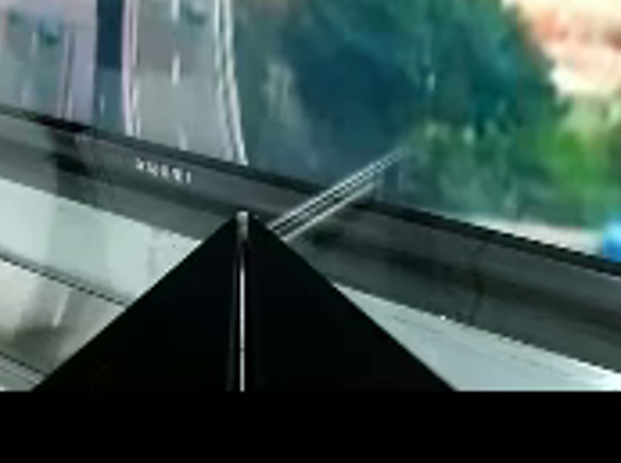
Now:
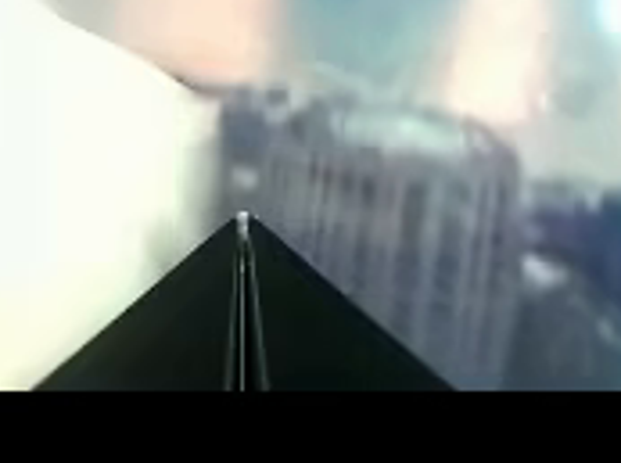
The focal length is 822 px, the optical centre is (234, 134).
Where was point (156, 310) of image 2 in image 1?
on the gripper
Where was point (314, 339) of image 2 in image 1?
on the gripper
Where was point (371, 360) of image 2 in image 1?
on the gripper
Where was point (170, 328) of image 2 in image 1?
on the gripper
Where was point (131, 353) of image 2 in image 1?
on the gripper
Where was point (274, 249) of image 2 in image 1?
on the gripper
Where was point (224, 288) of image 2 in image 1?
on the gripper
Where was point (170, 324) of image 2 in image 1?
on the gripper
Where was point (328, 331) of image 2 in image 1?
on the gripper
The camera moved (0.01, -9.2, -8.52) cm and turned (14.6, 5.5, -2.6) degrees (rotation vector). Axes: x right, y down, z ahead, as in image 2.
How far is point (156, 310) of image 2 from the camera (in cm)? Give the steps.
Same point in image 1: it moves with the camera, so can't triangulate
Depth ≈ 14.4 cm
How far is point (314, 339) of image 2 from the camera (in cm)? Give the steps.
Same point in image 1: it moves with the camera, so can't triangulate
Depth ≈ 13.4 cm
